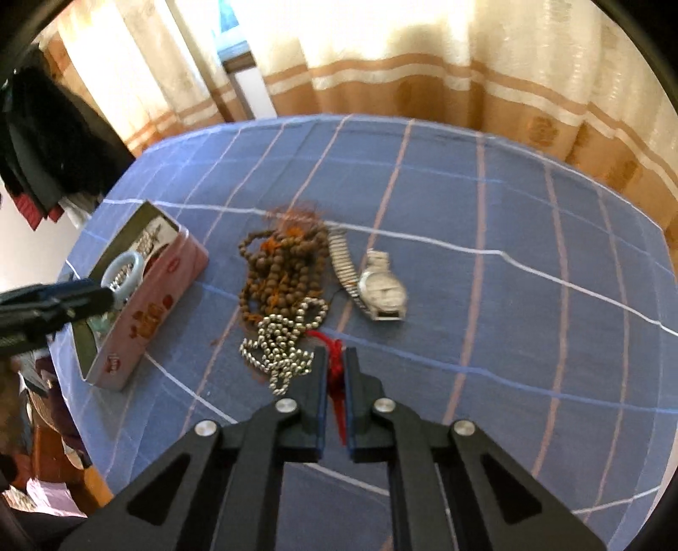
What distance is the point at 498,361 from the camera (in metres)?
0.144

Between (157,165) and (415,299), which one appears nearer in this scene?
(415,299)

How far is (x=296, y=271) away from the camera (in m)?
0.204

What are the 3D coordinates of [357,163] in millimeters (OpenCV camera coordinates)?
(28, -136, 257)

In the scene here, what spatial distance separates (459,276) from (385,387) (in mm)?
97

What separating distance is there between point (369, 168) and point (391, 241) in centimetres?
10.1

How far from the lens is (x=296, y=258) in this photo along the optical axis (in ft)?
0.665

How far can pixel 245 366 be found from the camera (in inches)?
7.26

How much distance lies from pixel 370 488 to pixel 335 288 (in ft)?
0.479

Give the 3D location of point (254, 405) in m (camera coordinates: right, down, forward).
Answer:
(-0.056, 0.084, 0.169)

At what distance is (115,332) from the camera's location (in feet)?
0.589

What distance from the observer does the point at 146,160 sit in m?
0.465

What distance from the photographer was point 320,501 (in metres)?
0.128

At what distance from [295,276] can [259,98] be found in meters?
0.864

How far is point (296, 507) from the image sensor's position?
5.03 inches

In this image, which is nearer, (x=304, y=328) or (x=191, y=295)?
(x=304, y=328)
